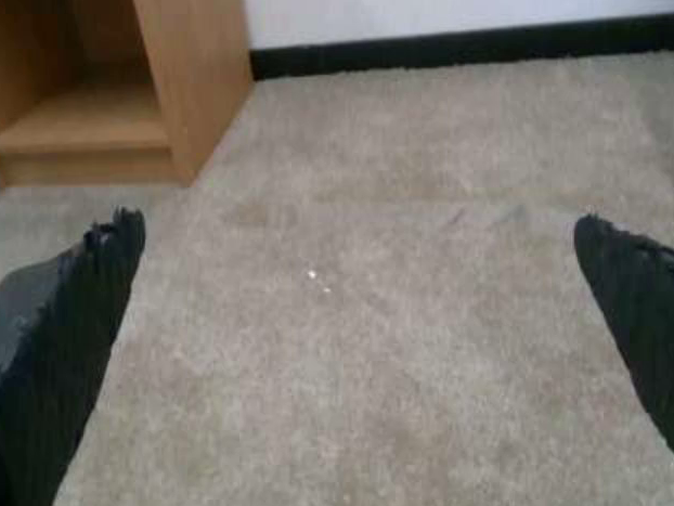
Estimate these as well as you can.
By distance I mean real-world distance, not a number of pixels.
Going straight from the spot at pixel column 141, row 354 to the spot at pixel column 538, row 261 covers 18.0 inches.
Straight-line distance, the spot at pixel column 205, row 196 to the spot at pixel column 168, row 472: 15.4 inches.
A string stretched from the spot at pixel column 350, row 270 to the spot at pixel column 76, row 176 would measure 21.2 inches.
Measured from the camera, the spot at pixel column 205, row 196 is 31.8 inches away.
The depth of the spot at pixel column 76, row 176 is 34.9 inches.
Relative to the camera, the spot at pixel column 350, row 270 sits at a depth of 25.2 inches.
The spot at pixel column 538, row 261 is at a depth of 23.7 inches.
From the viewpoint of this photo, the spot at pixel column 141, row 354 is 23.5 inches away.
